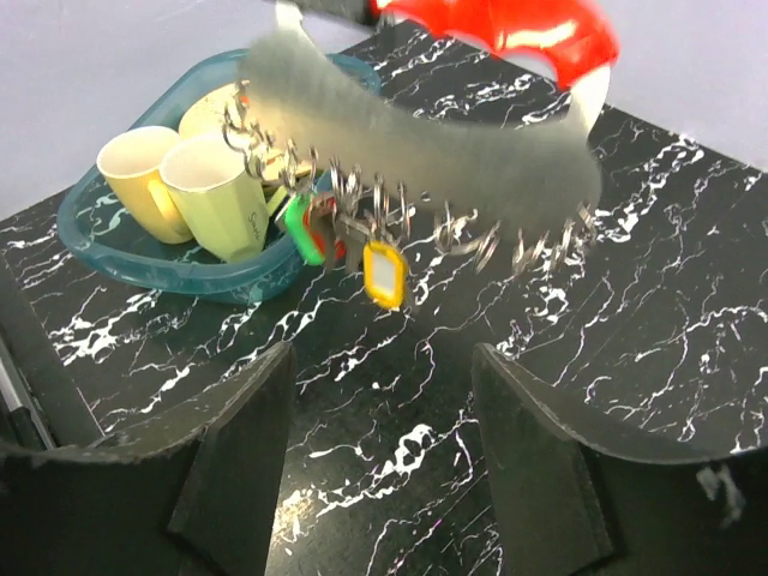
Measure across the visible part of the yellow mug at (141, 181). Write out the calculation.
Actual size ≈ 10.3 cm
Edge pixels: (135, 129), (148, 231)
Size in the image = √((148 - 135)² + (231 - 129)²) = 103 px
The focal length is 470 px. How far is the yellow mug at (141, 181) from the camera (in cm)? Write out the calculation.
Depth = focal length × actual size / size in the image = 470 × 10.3 / 103 = 47.0 cm
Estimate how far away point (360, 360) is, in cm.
42.4
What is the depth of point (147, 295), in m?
0.481
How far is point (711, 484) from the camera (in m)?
0.044
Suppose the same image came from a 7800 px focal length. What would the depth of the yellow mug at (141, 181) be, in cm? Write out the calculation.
Depth = focal length × actual size / size in the image = 7800 × 10.3 / 103 = 780.0 cm
